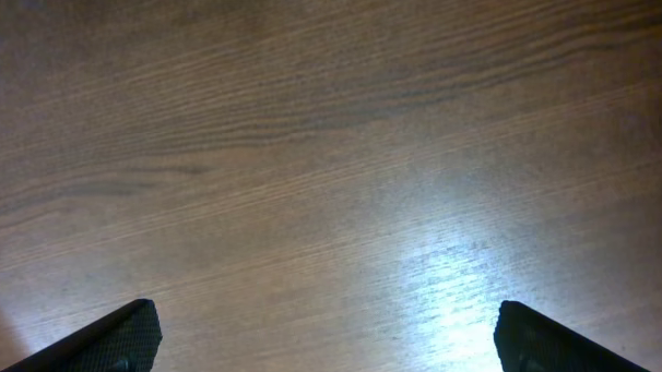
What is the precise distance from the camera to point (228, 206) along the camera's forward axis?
0.24 meters

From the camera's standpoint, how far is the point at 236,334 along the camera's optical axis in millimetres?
263

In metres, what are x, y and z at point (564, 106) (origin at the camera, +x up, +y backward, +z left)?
(0.051, -0.229, -0.150)

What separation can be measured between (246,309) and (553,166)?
0.775 ft

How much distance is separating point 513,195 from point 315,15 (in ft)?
0.58

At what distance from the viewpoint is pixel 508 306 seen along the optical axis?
0.295 ft

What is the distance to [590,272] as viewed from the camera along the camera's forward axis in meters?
0.26

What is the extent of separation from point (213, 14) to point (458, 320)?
26.8 cm

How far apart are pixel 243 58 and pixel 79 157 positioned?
0.411 feet

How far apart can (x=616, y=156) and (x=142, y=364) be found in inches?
11.44

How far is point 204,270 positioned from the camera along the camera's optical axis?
0.25 m

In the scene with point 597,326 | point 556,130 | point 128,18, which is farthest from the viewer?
point 597,326

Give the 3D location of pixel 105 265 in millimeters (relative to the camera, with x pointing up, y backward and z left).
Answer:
(-56, -245, 159)

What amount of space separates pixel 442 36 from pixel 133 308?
0.21m

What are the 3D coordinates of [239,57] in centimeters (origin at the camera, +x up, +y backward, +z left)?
(7.8, -21.4, 5.5)

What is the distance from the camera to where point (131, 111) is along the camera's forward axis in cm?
21.9

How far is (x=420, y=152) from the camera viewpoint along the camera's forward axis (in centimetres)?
23.3

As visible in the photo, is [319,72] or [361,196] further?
[361,196]

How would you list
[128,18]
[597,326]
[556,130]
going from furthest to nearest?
[597,326], [556,130], [128,18]

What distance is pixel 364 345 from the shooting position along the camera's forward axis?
270 mm

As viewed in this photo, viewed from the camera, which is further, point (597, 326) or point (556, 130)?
point (597, 326)

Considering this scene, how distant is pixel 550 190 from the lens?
0.24m
